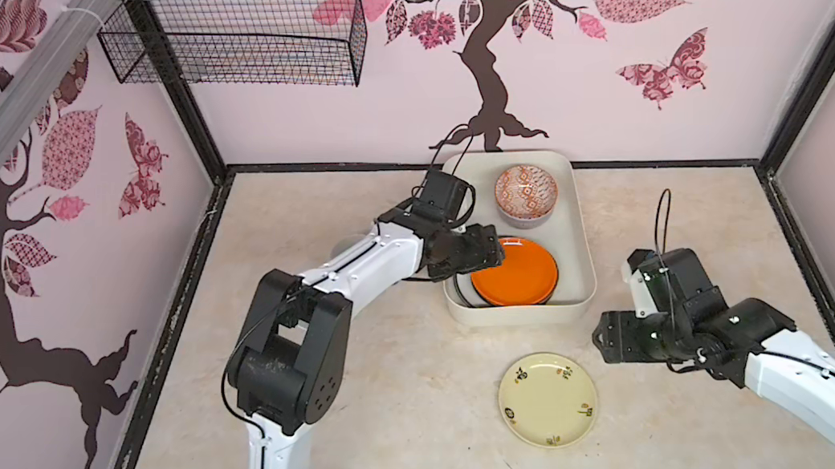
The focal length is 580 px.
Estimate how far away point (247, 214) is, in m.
1.15
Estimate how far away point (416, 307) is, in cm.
102.1
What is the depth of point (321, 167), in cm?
125.4
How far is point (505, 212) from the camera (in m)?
1.07
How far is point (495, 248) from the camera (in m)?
0.89
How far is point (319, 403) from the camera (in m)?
0.55
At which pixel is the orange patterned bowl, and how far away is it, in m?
(526, 196), 1.128 m
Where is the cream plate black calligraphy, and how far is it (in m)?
(547, 398), 0.904 m
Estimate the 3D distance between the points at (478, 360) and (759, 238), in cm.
59.7
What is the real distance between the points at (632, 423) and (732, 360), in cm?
35.8
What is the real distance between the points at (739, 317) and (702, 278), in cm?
6.5
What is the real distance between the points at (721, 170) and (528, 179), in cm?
43.1
